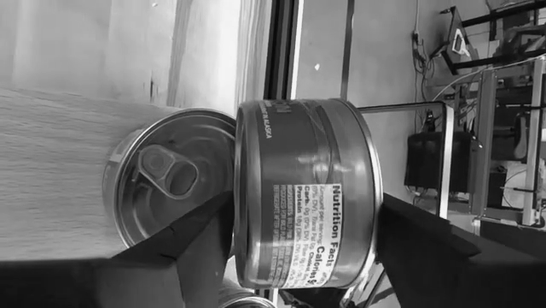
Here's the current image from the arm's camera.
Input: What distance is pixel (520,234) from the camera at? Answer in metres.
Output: around 3.06 meters
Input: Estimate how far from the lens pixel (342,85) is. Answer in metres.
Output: around 1.76 meters
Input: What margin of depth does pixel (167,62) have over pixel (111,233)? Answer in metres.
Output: around 0.06 meters
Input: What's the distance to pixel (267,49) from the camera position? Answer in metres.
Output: around 0.28 meters
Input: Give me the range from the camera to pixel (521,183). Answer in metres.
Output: around 2.20 meters
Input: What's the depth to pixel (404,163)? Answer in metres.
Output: around 2.37 meters
